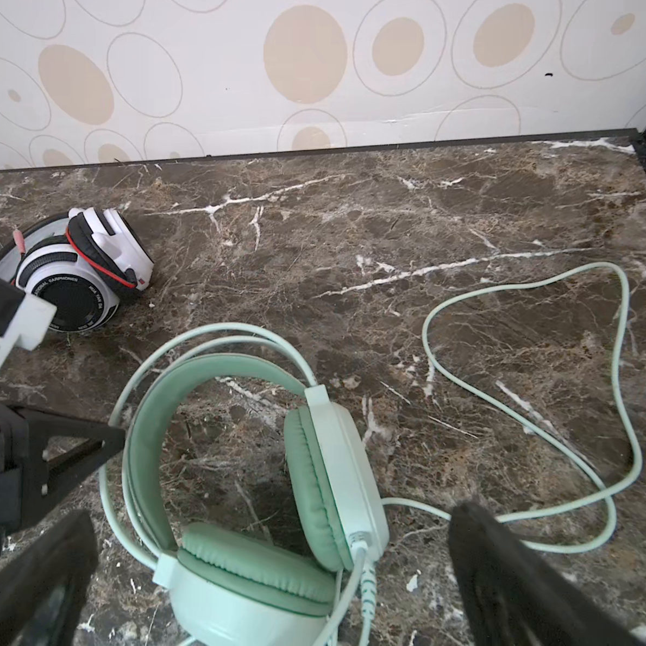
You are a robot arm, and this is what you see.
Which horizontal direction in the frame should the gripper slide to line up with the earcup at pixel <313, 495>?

right

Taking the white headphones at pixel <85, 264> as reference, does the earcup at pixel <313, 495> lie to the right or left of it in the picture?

right

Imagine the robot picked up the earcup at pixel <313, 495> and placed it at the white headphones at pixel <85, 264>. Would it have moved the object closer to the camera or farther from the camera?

farther

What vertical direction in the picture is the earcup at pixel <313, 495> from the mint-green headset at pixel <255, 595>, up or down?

up

